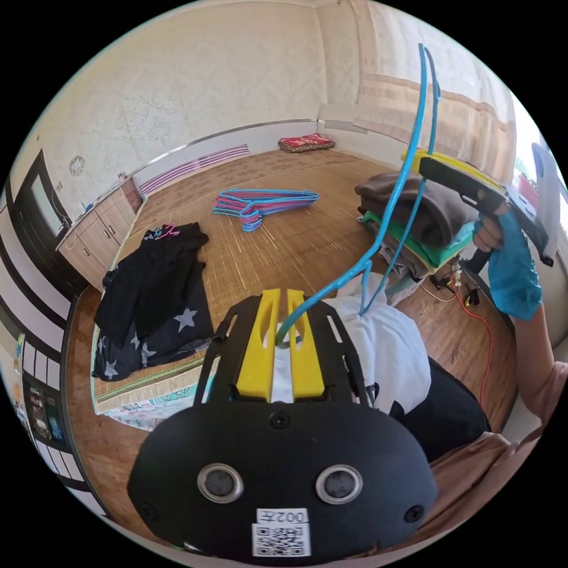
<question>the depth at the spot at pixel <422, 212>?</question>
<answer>Its depth is about 25.4 centimeters.</answer>
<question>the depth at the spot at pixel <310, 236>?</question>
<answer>Its depth is about 59.8 centimeters.</answer>
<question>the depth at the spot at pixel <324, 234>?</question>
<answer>Its depth is about 60.1 centimeters.</answer>
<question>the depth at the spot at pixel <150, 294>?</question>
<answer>Its depth is about 48.4 centimeters.</answer>
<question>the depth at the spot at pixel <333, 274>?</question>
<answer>Its depth is about 48.3 centimeters.</answer>
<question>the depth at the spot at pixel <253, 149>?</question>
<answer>Its depth is about 165.7 centimeters.</answer>
